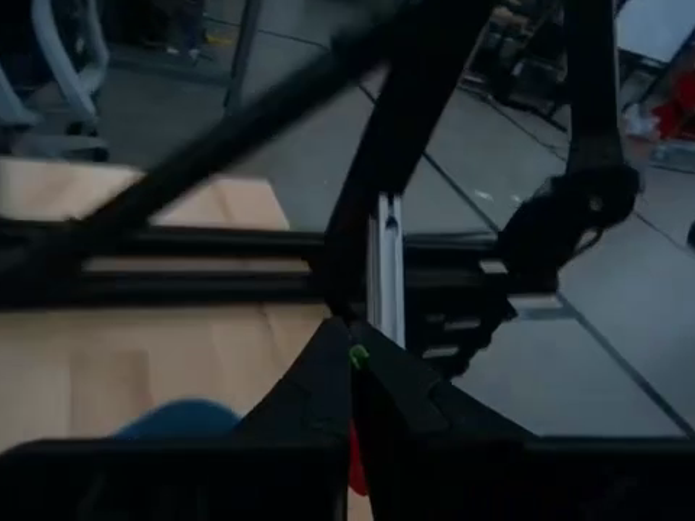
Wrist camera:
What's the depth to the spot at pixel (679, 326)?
221.4 centimetres
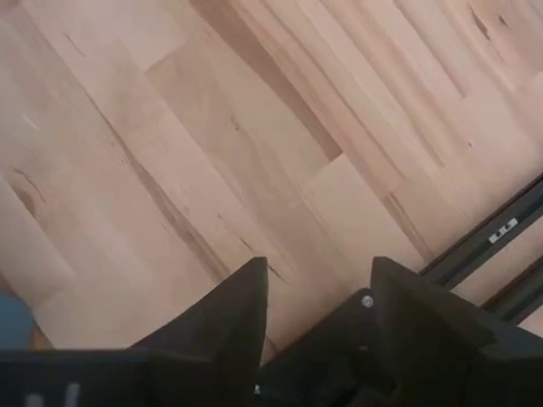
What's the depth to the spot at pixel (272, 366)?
26.8 centimetres
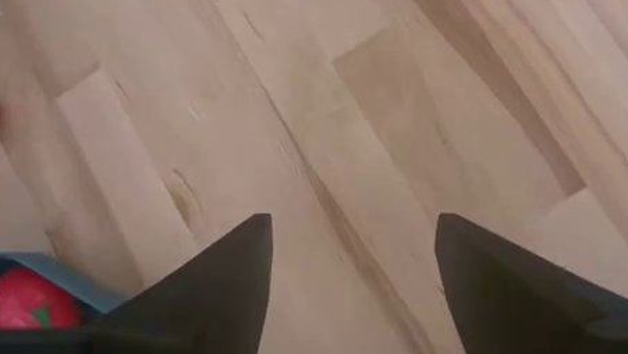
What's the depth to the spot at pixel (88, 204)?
31.5 centimetres
